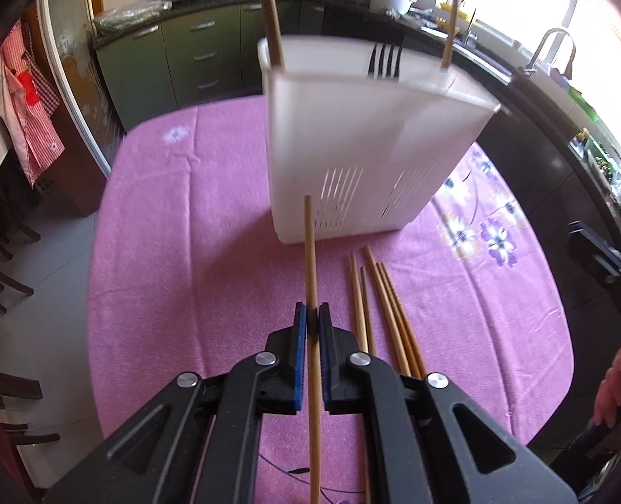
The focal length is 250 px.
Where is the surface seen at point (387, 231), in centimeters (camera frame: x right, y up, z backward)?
(7.7, 2.1, -24.1)

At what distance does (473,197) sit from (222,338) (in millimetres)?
341

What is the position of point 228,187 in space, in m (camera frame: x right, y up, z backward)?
(-0.087, 0.068, -0.246)

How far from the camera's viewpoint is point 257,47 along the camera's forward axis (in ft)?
3.885

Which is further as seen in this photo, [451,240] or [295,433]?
[451,240]

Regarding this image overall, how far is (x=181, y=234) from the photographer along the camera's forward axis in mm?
217

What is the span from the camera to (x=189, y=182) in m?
0.245

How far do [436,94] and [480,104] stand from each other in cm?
3.6

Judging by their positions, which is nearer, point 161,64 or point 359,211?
point 359,211

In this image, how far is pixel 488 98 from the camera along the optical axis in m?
0.109

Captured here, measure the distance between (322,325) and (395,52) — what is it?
0.566ft

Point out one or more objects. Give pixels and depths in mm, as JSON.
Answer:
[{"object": "white holder", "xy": [366, 146], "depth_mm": 125}]

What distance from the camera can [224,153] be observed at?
0.881 feet

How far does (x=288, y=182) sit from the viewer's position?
14.3 cm

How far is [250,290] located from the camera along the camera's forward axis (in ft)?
0.660

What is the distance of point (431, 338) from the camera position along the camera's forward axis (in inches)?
7.72

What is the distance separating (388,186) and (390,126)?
5.7cm
